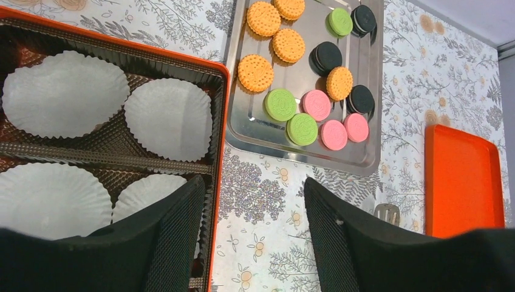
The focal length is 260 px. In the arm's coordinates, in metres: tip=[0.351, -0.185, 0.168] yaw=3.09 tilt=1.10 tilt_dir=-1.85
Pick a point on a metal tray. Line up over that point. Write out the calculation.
Metal tray: at (256, 135)
Spot straight below the gripper: (208, 187)
Error right in the image ≈ 0.070 m
Error up in the image ≈ 0.068 m
Image right, in the arm's axes = (cos(yaw), sin(yaw)) = (cos(3.09), sin(3.09)) = (-0.999, 0.052)
Image up, in the arm's axes = (-sin(yaw), cos(yaw)) = (-0.052, -0.999)
Move = error right × image right + error up × image up = 0.070 × (-0.999, 0.052) + 0.068 × (-0.052, -0.999) = (-0.073, -0.064) m
Target = tip + move = (0.351, -0.185) + (-0.073, -0.064) = (0.278, -0.249) m
Distance to move = √((-0.073)² + (-0.064)²) = 0.097 m
Lined up already (within 0.02 m)? 0.097 ≥ 0.02, so no
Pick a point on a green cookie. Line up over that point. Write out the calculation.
Green cookie: at (301, 127)
Spot straight below the gripper: (208, 187)
Error right in the image ≈ 0.131 m
Error up in the image ≈ 0.083 m
Image right, in the arm's axes = (cos(yaw), sin(yaw)) = (cos(3.09), sin(3.09)) = (-0.999, 0.052)
Image up, in the arm's axes = (-sin(yaw), cos(yaw)) = (-0.052, -0.999)
Move = error right × image right + error up × image up = 0.131 × (-0.999, 0.052) + 0.083 × (-0.052, -0.999) = (-0.135, -0.076) m
Target = tip + move = (0.351, -0.185) + (-0.135, -0.076) = (0.216, -0.261) m
Distance to move = √((-0.135)² + (-0.076)²) = 0.155 m
Lined up already (within 0.02 m)? 0.155 ≥ 0.02, so no
